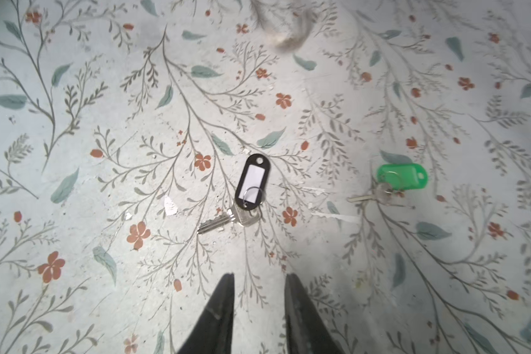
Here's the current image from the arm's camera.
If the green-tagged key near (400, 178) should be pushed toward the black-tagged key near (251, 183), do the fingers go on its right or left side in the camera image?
Right

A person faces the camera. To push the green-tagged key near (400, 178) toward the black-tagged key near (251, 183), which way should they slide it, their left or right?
Right

